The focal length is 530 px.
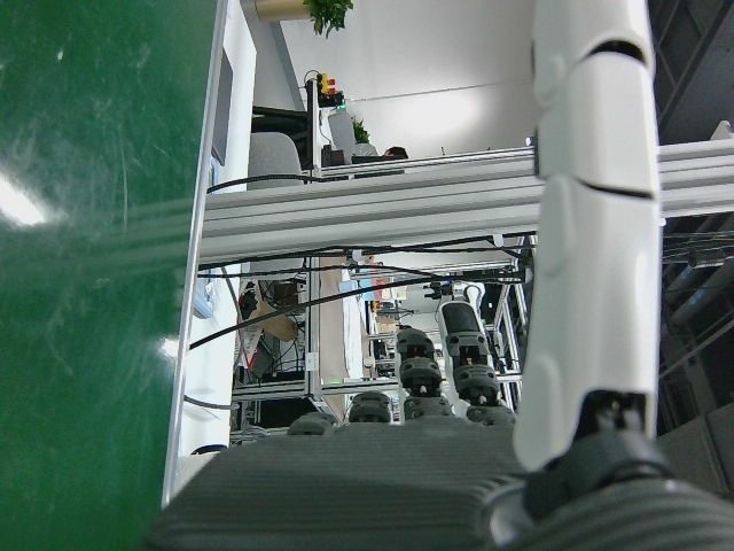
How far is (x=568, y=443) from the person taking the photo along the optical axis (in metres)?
0.066

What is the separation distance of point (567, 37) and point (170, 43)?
11.98 inches

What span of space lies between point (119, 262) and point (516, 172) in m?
0.362

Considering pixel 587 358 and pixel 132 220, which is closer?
pixel 587 358

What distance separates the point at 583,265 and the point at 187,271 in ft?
0.914

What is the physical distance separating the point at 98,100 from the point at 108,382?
0.392 ft

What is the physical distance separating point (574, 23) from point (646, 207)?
25 millimetres

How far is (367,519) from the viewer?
62 millimetres

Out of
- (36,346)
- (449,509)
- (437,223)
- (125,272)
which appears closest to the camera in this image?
(449,509)

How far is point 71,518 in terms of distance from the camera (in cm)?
18.7

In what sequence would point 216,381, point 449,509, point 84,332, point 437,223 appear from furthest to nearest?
point 216,381
point 437,223
point 84,332
point 449,509

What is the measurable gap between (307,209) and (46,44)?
0.305 metres

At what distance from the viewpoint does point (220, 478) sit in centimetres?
7.8

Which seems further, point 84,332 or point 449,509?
point 84,332

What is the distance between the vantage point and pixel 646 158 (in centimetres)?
8.0

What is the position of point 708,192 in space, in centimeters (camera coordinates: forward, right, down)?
(45.8, 29.4, -7.5)

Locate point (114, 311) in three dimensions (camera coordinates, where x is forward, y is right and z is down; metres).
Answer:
(0.227, -0.109, 0.014)

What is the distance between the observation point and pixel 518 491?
0.070 metres

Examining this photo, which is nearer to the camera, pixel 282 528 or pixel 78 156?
pixel 282 528

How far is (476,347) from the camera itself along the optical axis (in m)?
0.248

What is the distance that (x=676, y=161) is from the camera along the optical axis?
472mm

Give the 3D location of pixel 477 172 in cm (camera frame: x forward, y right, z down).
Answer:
(48.9, 10.0, -9.8)

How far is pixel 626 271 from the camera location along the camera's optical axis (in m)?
0.067
